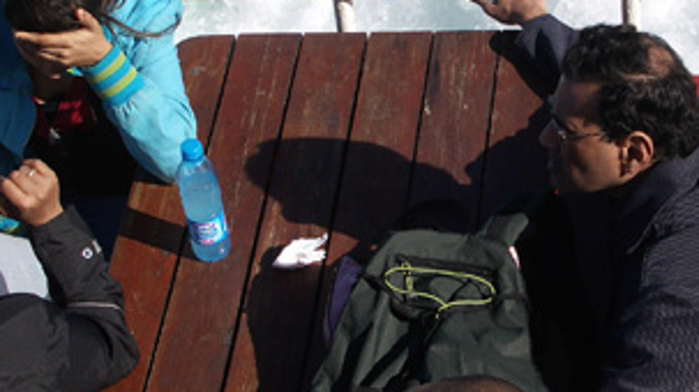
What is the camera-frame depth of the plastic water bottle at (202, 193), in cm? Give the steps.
Opposite edges: (188, 139), (214, 261)
True span parallel to the image plane: about 29.9 cm
Apparent span = sqrt((214 - 188)^2 + (261 - 139)^2) = 125 px
Focal length: about 1220 px
Depth = focal length * true span / apparent span = 1220 * 29.9 / 125 = 291.8 cm
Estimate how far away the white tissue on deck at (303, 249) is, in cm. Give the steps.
Opposite edges: (273, 260), (326, 252)
True span parallel to the image plane: about 12.6 cm
Apparent span = sqrt((326 - 273)^2 + (260 - 252)^2) = 54 px
Depth = focal length * true span / apparent span = 1220 * 12.6 / 54 = 284.7 cm
